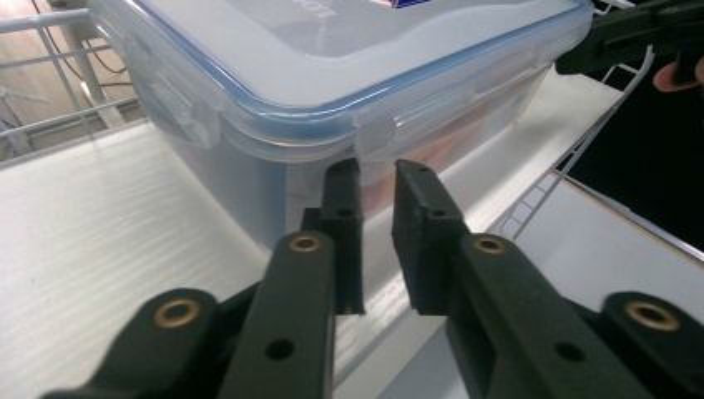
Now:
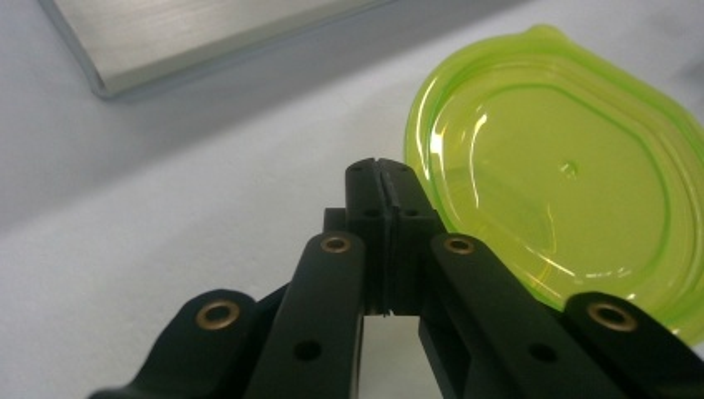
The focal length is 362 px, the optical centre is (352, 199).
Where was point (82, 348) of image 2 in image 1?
out of view
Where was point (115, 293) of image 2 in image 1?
out of view
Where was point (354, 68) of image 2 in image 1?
out of view
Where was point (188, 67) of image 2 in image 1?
out of view
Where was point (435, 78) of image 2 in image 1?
out of view
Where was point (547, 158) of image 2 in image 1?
out of view
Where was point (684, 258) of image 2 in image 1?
out of view
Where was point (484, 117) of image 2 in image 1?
out of view
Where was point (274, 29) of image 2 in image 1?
out of view
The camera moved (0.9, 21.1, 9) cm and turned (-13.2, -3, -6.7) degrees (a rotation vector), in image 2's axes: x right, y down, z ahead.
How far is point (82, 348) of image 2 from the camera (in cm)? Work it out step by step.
Same point in image 1: out of view, so can't triangulate
Depth by eye ≈ 11.9 cm
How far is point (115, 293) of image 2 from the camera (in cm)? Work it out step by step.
Same point in image 1: out of view, so can't triangulate
Depth by eye ≈ 12.8 cm
